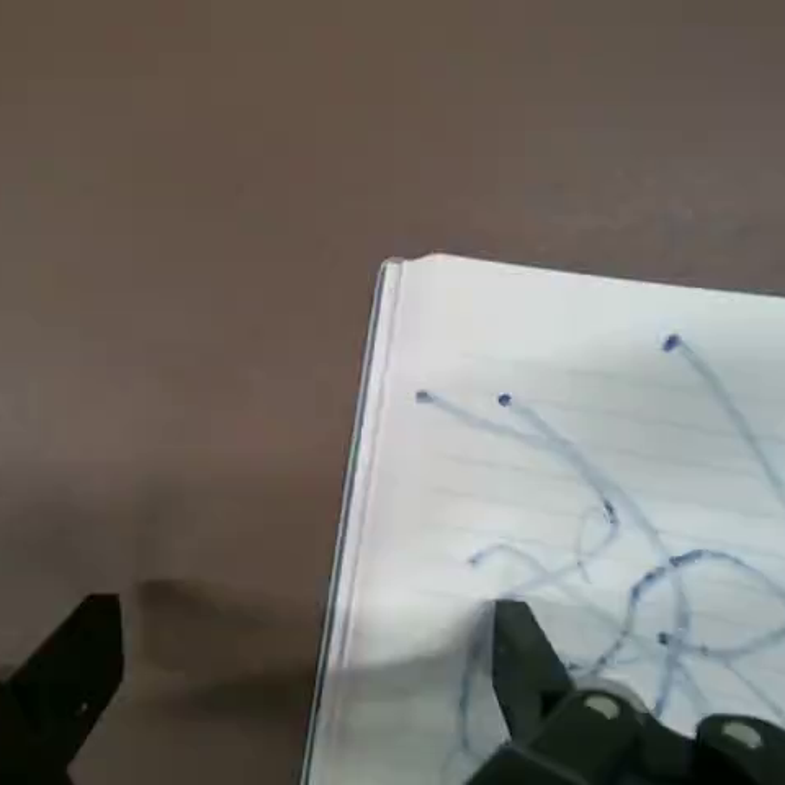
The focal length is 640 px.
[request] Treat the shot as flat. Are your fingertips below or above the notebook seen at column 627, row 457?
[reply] Below
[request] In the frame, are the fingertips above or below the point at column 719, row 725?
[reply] Above
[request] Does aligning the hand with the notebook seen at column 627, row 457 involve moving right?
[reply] Yep
